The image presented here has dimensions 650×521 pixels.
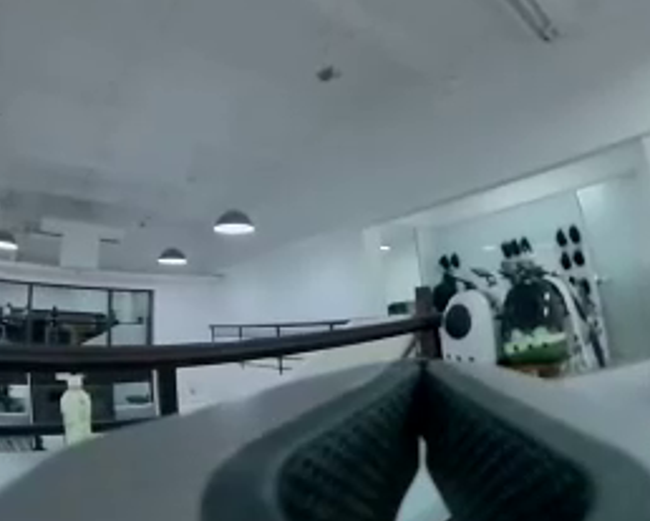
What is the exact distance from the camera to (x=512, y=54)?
3273 millimetres

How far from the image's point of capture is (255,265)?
721.0 cm

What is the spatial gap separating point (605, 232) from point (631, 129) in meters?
2.375

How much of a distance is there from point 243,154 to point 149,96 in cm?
188.3

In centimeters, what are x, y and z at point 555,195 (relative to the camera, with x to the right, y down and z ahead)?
(334.1, -86.0, 483.2)

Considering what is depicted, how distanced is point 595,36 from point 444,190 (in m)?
2.293

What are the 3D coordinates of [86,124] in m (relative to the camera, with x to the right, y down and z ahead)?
(-3.306, -1.671, 4.748)

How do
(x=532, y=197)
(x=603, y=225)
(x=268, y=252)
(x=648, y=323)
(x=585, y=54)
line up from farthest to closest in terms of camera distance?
(x=268, y=252) → (x=532, y=197) → (x=603, y=225) → (x=648, y=323) → (x=585, y=54)

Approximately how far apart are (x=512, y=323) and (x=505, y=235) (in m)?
4.131

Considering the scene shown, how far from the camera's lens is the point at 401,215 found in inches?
180.07

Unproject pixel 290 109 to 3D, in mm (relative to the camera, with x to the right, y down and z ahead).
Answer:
(-498, -1953, 4778)

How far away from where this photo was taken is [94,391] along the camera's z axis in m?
7.998

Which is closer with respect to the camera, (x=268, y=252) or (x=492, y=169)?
(x=492, y=169)

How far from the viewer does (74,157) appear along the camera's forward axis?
5.487 metres

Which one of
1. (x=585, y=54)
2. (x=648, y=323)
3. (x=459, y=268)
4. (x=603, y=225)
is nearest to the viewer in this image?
(x=585, y=54)

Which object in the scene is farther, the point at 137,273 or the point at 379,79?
the point at 137,273

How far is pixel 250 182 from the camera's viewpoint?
6942mm

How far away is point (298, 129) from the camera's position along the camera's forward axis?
5331 mm

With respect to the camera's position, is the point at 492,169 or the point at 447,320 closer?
the point at 447,320

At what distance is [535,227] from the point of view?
508.2cm

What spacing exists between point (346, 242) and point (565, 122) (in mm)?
3444

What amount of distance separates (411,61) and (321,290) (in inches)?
143.04

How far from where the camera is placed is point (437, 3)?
286.7 centimetres
